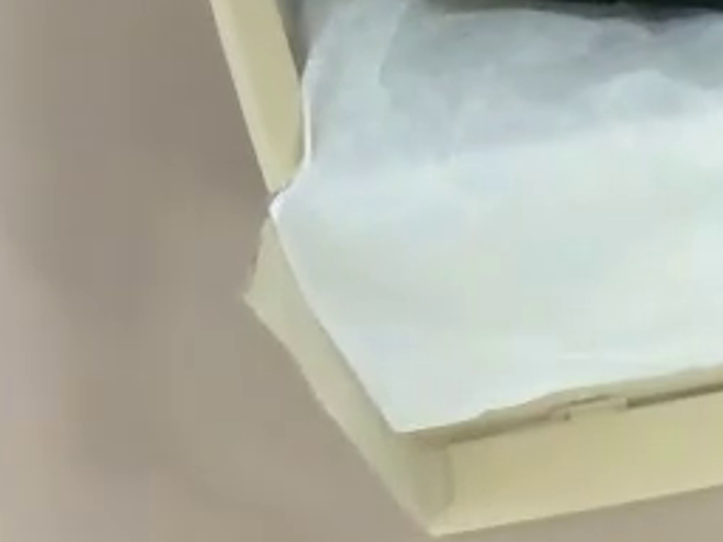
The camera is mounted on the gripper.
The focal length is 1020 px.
Measure pixel <156, 512> to pixel <385, 18>, straight line. (in centimetres)

Approximately 30.3 centimeters

Check: pixel <156, 512> nearer than 100 centimeters to camera? Write 1 for yes and 0 for no.

1

How far off is pixel <385, 18> from whoever took this picture, in centimetres?

Approximately 30.2 centimeters

how far pixel <515, 441> from pixel <676, 23>
(in centimetres)

Approximately 22.7 centimeters

Is the separation between pixel <676, 23> and the camera under 12 centimeters? Write 1 for yes and 0 for no.

0

Which is farther away in this picture, pixel <549, 86> or pixel <518, 323>?

Pixel <518, 323>

Tell me the distance from the camera to pixel <515, 441>. (in centimetres)

Approximately 45.6 centimeters

